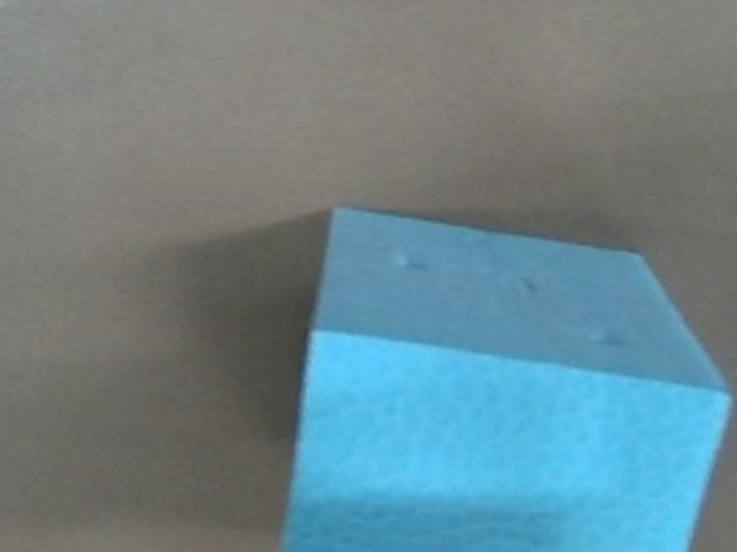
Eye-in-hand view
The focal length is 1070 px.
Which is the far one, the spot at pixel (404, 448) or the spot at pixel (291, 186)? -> The spot at pixel (291, 186)
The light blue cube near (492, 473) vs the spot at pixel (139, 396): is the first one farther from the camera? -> Nope
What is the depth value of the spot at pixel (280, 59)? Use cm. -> 19.8 cm
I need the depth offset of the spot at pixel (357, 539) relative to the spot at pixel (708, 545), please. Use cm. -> -6.9 cm
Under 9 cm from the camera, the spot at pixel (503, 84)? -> Nope
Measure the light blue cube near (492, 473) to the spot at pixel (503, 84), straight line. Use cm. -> 7.7 cm
